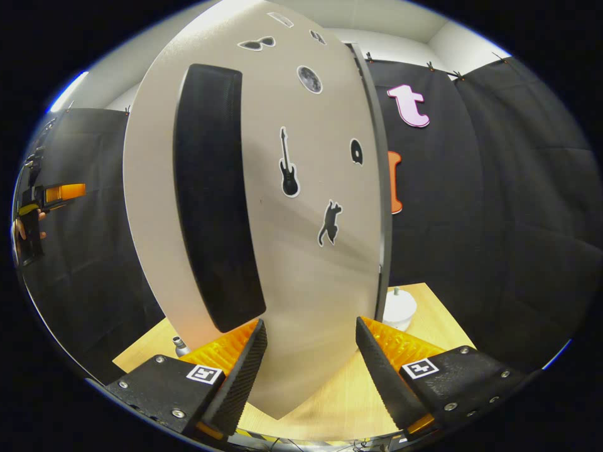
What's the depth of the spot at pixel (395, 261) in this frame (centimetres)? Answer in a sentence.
I'd say 28.5 cm.
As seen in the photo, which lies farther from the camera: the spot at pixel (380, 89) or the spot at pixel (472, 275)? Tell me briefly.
The spot at pixel (472, 275), I'd say.
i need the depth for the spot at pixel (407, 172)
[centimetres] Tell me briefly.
Roughly 25.3 cm.
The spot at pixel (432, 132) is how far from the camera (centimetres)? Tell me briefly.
22.9 cm.
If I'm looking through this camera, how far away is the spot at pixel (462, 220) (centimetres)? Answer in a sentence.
That's 24.8 cm.
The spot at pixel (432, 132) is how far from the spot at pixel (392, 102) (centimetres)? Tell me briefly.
Around 8.1 cm.
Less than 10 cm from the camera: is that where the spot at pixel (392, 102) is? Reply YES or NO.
NO
